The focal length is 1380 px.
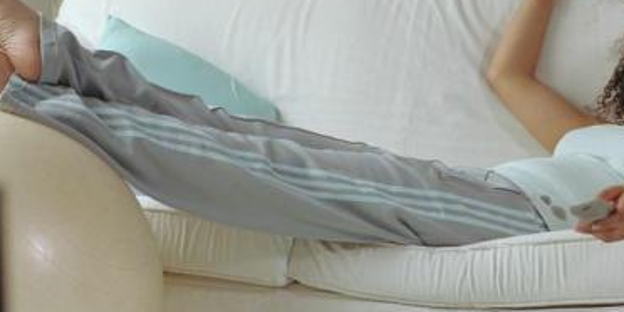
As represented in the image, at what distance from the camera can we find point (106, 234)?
6.11 feet

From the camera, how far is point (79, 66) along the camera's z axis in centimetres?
216

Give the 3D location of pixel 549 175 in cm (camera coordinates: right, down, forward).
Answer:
(40, 3, 233)

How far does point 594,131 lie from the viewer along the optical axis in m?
2.47

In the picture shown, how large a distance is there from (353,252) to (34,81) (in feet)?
1.85

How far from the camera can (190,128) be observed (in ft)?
7.10

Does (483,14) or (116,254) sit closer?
(116,254)

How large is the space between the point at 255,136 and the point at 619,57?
29.8 inches

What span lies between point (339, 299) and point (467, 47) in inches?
28.8

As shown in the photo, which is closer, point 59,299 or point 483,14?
point 59,299

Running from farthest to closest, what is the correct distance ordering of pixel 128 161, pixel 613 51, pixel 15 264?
pixel 613 51 → pixel 128 161 → pixel 15 264

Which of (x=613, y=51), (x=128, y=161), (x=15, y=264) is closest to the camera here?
(x=15, y=264)

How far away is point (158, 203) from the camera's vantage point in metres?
2.26

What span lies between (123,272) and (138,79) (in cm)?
47

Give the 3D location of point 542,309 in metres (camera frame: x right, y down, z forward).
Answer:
(0.36, 0.24, 2.12)

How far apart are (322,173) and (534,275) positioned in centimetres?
38

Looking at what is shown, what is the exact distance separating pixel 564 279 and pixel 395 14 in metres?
0.87

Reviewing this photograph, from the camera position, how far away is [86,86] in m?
2.18

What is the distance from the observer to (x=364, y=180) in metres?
2.24

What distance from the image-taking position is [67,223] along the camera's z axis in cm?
182

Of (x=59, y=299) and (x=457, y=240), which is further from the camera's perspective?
(x=457, y=240)

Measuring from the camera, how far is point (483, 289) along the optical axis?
211 cm

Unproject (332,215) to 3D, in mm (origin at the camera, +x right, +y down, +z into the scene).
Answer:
(33, 93, 2155)
